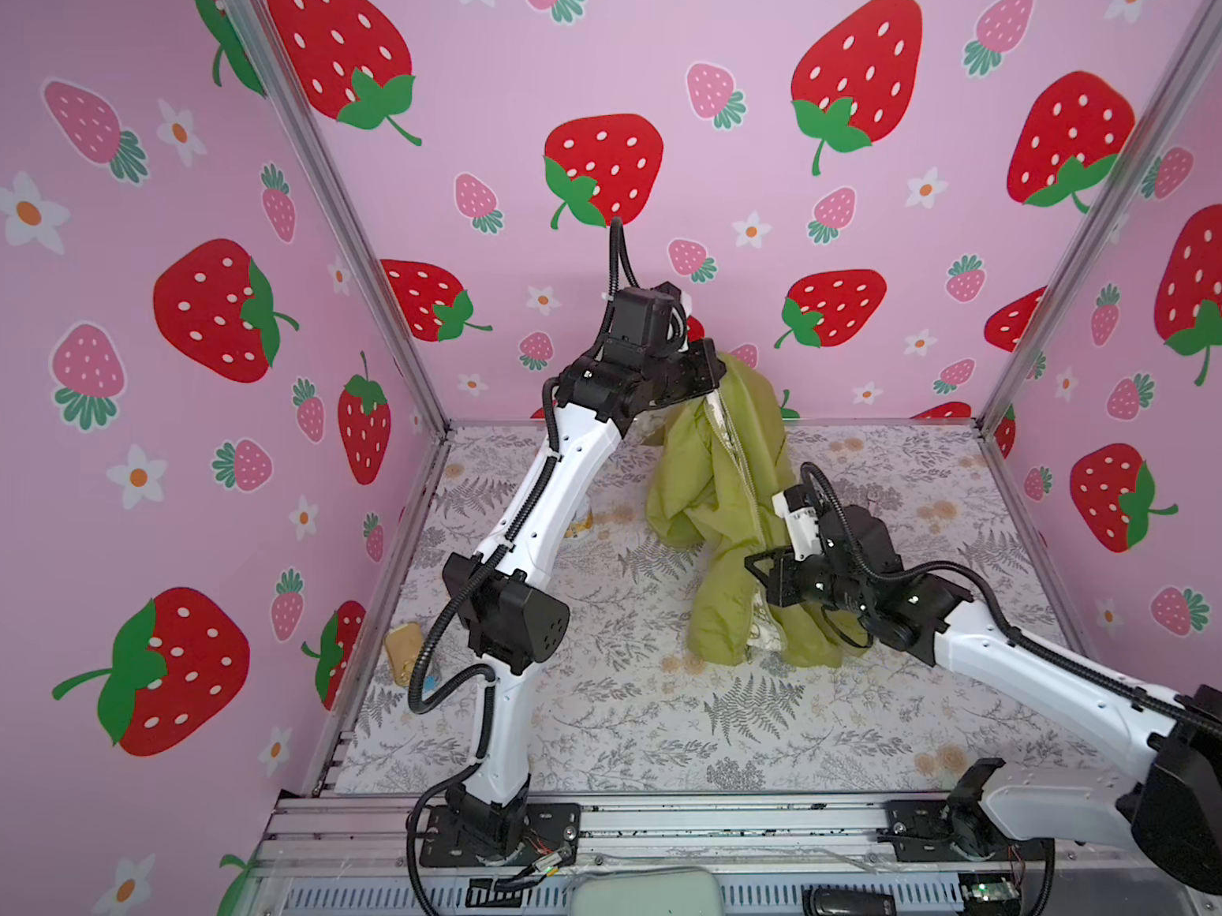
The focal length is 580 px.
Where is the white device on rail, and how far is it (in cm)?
(621, 891), 68.5 cm
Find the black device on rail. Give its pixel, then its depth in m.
(817, 902), 0.712 m
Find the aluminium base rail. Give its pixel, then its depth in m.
(921, 834), 0.751 m
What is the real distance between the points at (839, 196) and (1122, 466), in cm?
61.0
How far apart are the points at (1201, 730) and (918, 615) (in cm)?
21.3
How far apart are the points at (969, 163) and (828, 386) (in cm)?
45.7
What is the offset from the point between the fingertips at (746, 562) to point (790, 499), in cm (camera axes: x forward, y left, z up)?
-7.5, -4.8, 9.2
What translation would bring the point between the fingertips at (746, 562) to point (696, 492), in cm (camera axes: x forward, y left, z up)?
8.5, 6.9, 9.6
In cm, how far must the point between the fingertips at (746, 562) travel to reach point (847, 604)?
17.9
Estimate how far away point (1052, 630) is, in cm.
94.2
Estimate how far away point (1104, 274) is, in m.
0.946
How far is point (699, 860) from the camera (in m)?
0.746
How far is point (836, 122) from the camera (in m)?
0.832
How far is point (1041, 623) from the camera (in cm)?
95.3
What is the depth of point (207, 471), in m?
0.677
